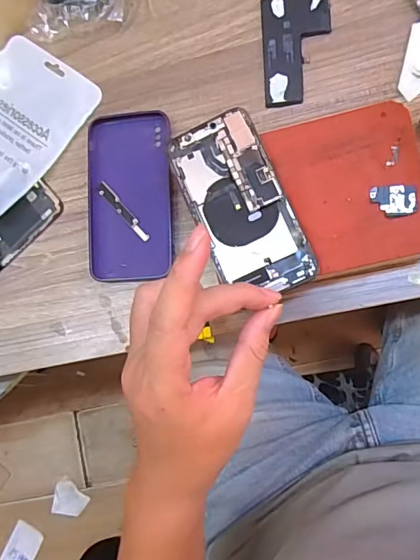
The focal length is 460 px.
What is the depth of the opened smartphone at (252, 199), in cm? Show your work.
Edge pixels: (202, 123), (281, 292)
True span parallel to the image plane ~ 13.9 cm
Span in the image = sqrt((281 - 202)**2 + (292 - 123)**2) = 187 px
Distance from the camera = focal length * true span / span in the image = 460 * 13.9 / 187 = 34.2 cm
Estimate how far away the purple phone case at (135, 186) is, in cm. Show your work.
Edge pixels: (128, 112), (131, 281)
True span parallel to the image plane ~ 14.5 cm
Span in the image = sqrt((131 - 128)**2 + (281 - 112)**2) = 169 px
Distance from the camera = focal length * true span / span in the image = 460 * 14.5 / 169 = 39.5 cm
